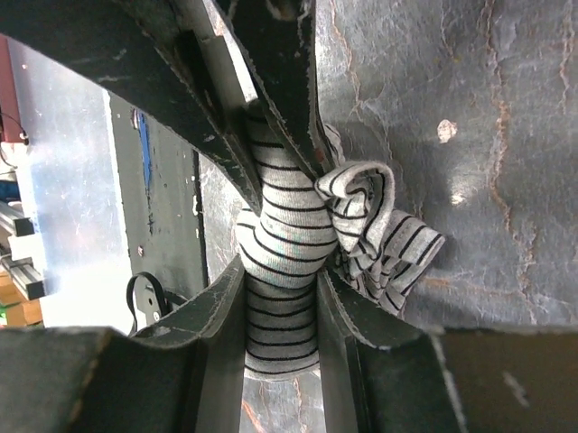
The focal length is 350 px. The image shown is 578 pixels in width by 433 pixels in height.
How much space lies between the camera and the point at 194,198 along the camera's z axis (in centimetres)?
23.0

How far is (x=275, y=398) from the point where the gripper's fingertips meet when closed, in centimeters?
10.5

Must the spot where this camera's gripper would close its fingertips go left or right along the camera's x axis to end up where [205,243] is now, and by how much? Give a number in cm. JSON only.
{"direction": "left", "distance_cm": 5.2}

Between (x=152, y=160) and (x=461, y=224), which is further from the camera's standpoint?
(x=152, y=160)

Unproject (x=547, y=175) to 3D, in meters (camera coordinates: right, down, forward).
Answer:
(0.074, -0.012, 0.099)

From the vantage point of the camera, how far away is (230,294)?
10.2 cm

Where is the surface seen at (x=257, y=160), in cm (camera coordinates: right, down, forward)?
(-0.9, -1.7, 10.4)

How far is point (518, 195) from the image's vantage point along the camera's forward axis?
105 millimetres

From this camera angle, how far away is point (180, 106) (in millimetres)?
74

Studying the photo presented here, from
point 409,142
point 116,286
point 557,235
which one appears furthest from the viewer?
point 116,286

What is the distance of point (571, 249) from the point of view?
3.88 inches

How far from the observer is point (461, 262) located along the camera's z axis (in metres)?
0.120

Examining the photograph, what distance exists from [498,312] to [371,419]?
71 mm

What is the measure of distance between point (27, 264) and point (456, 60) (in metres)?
0.798

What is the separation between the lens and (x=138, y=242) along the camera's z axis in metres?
0.293

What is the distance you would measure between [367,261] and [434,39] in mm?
76

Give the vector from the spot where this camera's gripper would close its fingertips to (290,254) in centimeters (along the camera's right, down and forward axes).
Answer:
(0.3, -0.9, -3.7)

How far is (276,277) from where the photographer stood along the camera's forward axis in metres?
0.115

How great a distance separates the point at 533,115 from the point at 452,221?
39 millimetres

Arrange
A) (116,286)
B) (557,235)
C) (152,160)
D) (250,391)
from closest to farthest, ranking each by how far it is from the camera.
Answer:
1. (557,235)
2. (250,391)
3. (152,160)
4. (116,286)

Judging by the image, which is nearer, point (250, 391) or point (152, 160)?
point (250, 391)

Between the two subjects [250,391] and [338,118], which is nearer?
[338,118]

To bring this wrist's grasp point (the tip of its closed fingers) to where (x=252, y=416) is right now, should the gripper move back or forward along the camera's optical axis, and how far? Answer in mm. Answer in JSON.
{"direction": "forward", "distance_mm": 80}

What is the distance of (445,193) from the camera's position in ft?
0.394

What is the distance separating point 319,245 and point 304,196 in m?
0.018

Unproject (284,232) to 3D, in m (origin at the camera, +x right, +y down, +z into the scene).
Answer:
(-0.001, 0.005, 0.110)

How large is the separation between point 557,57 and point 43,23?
11.6 centimetres
